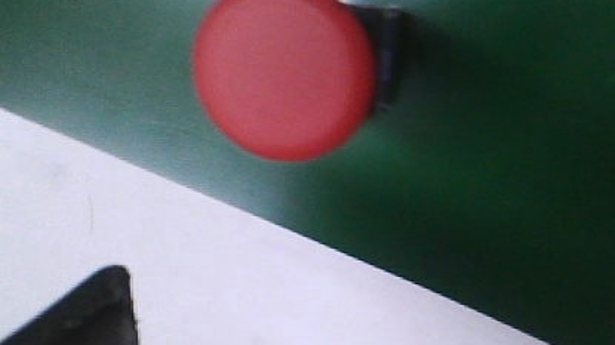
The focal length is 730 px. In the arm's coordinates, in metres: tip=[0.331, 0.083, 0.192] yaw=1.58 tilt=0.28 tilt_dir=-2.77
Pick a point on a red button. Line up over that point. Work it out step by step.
Red button: pixel (285, 64)
Spot straight below the gripper: (426, 184)
Gap right in the picture: about -0.019 m
Gap up in the picture: about 0.040 m
Picture right, in the arm's axes = (cos(yaw), sin(yaw)) = (cos(1.58), sin(1.58)) = (-0.009, 1.000)
Picture up, in the arm's axes = (-sin(yaw), cos(yaw)) = (-1.000, -0.009)
Move = gap right * picture right + gap up * picture up = -0.019 * (-0.009, 1.000) + 0.040 * (-1.000, -0.009) = (-0.040, -0.019) m
Target = tip + move = (0.331, 0.083) + (-0.040, -0.019) = (0.291, 0.064) m
Length of the move = sqrt((-0.040)^2 + (-0.019)^2) = 0.044 m
Already lined up (within 0.02 m)? 0.044 >= 0.02, so no
